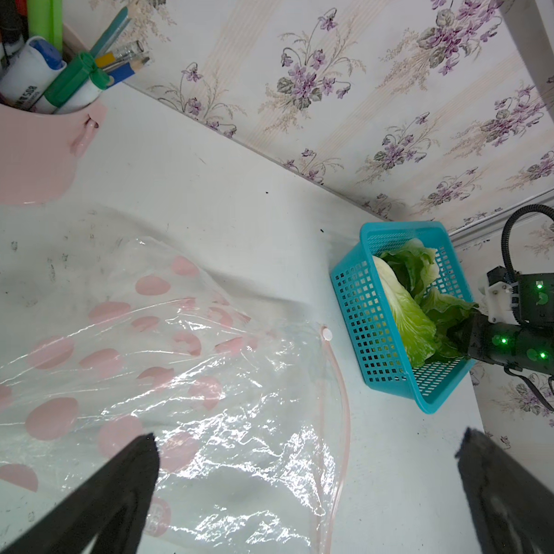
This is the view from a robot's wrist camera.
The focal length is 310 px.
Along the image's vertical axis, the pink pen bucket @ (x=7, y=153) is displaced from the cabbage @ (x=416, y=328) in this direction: up.
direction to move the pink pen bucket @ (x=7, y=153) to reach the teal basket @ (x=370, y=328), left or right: right
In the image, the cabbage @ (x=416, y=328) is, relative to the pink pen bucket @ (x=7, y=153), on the right.
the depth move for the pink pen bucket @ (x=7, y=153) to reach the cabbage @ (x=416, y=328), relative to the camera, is farther
